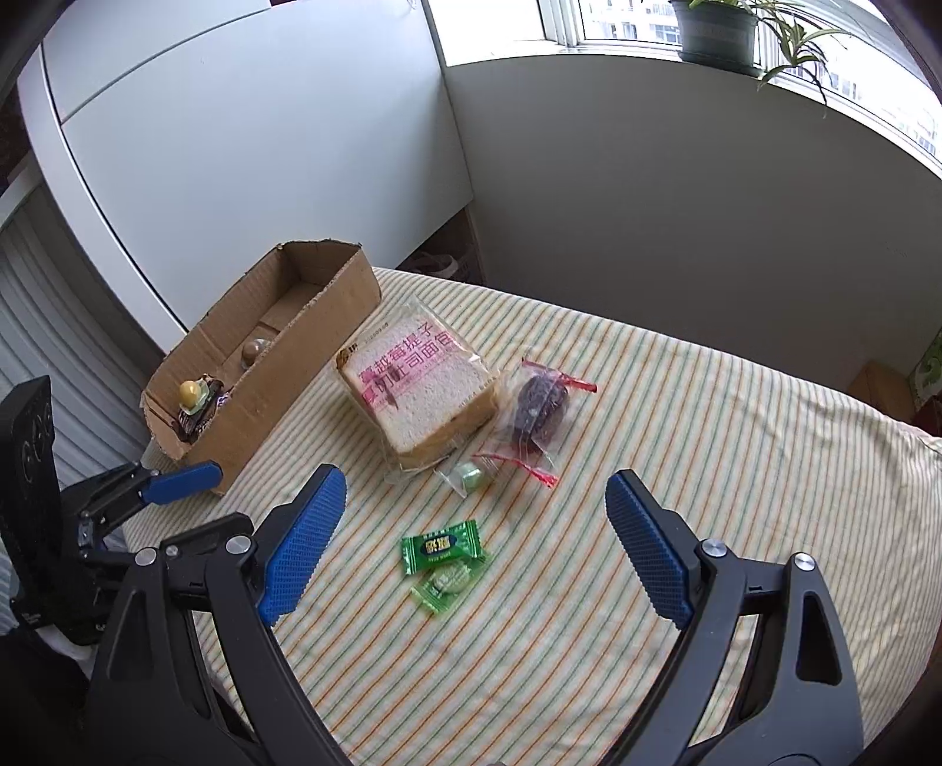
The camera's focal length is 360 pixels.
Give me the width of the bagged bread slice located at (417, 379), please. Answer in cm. Around 7.8 centimeters
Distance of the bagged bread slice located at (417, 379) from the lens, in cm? Around 23.3 centimeters
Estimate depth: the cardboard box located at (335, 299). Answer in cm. Around 29.6 centimeters
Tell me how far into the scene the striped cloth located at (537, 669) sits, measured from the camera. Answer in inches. Around 5.5 inches
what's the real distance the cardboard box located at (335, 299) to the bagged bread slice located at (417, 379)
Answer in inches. Around 4.9 inches
